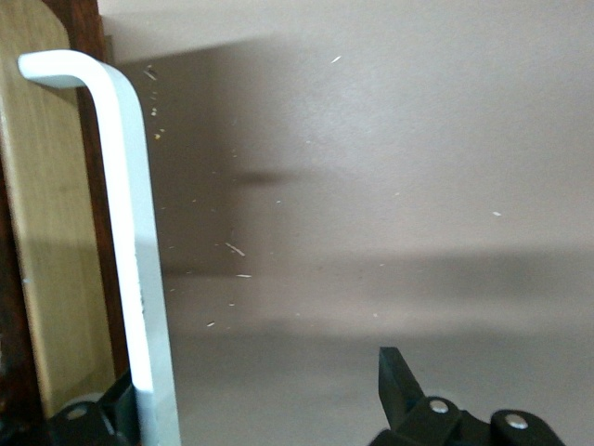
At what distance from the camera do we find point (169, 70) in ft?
0.858

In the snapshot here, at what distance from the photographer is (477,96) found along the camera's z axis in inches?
8.67

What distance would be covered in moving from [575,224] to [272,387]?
0.237m

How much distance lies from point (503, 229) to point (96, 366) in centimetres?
23.2

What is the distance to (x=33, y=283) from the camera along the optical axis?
0.378ft

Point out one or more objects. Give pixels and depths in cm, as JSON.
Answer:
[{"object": "bar", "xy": [140, 278], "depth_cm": 11.2}]

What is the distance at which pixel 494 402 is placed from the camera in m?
0.244

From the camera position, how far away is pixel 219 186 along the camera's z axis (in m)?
0.266

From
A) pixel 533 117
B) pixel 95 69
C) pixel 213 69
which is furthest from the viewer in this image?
pixel 213 69

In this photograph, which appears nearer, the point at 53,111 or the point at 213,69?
the point at 53,111

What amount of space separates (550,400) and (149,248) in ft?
0.878

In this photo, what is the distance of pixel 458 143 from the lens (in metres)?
0.226

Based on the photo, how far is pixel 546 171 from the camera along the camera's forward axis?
21.7 cm

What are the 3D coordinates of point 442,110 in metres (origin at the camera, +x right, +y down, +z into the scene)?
(0.090, -0.074, 0.226)

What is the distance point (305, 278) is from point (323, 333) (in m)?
0.043

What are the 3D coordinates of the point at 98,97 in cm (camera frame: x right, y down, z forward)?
(-6.2, -4.0, 11.1)

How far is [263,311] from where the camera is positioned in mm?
272
